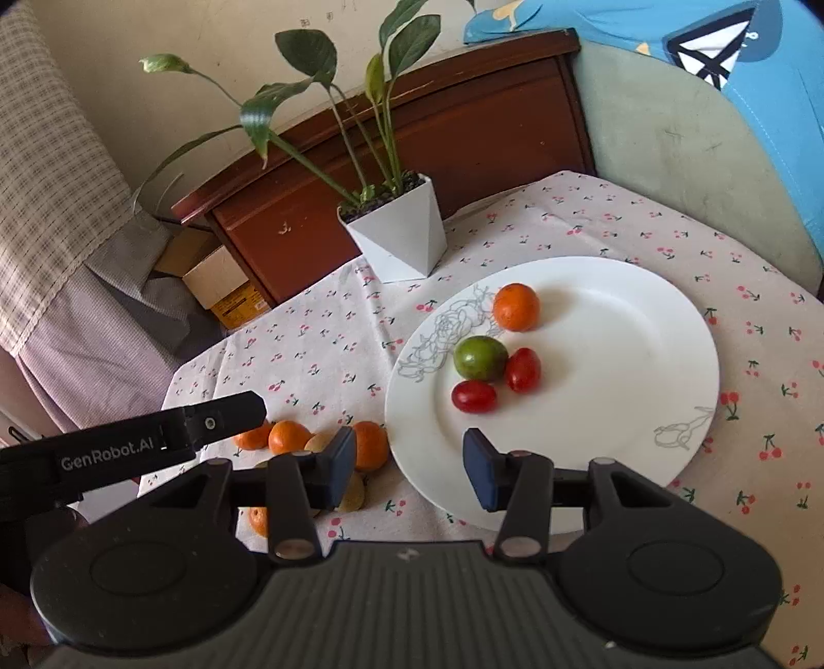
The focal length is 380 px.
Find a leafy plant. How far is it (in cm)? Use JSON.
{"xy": [407, 35], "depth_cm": 27.6}
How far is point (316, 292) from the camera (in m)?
0.431
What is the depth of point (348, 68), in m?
0.602
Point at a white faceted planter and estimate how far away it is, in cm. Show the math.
Position in the image: (401, 238)
Edge pixels: (366, 259), (440, 216)
Span in the image = sqrt((440 - 366)^2 + (259 - 216)^2) = 86 px
Physical span: about 7.9 cm
Distance = focal length * physical span / span in the image = 380 * 7.9 / 86 = 34.9 cm
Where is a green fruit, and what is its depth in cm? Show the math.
Position in the image: (479, 356)
Edge pixels: (453, 354), (506, 361)
Span in the image = sqrt((506 - 453)^2 + (361 - 354)^2) = 53 px
Physical span: about 3.2 cm
Distance = focal length * physical span / span in the image = 380 * 3.2 / 53 = 22.9 cm
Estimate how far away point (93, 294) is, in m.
0.417
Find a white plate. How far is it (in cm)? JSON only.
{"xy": [628, 354], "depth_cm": 19.7}
